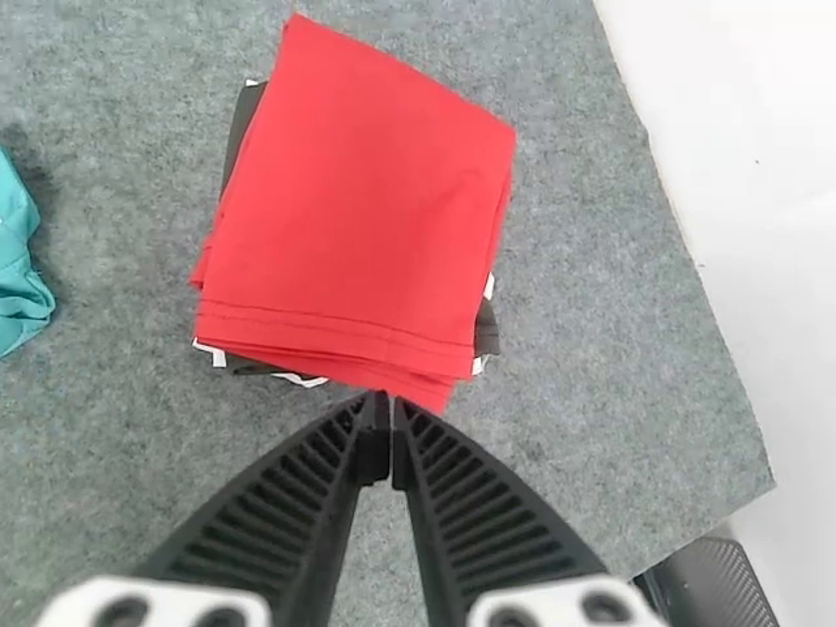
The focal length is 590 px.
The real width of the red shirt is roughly 148 mm.
